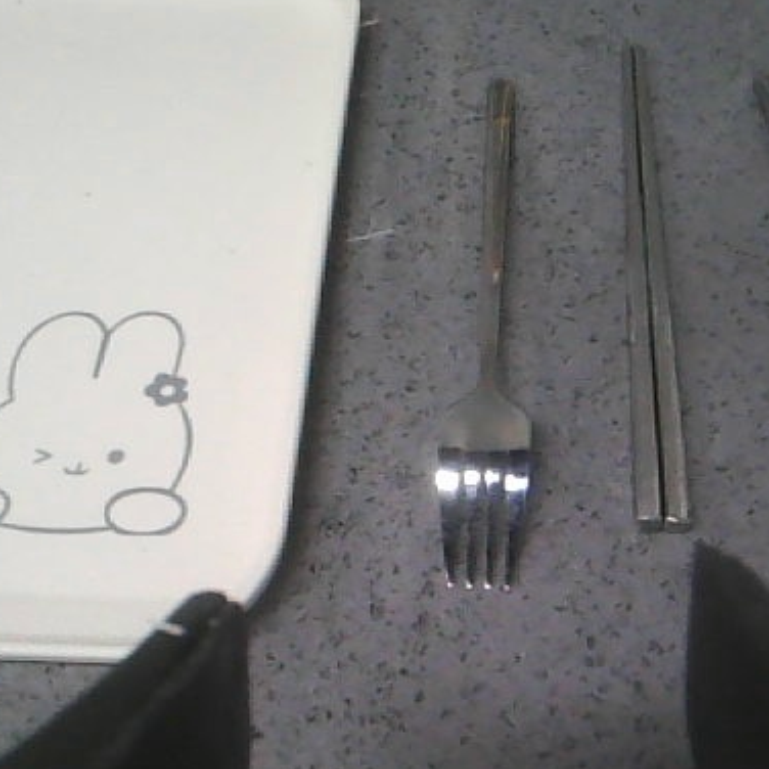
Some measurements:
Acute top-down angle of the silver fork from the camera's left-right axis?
roughly 86°

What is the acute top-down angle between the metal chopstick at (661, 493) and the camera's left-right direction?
roughly 85°

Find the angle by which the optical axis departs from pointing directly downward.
roughly 33°

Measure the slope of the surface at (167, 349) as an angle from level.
roughly 0°

